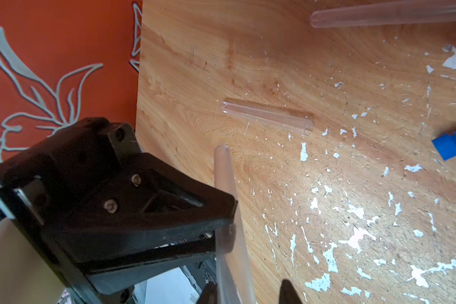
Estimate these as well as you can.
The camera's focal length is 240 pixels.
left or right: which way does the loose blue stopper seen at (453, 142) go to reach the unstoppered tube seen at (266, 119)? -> left
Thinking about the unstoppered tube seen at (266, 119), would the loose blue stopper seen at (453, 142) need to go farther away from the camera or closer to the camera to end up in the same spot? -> farther
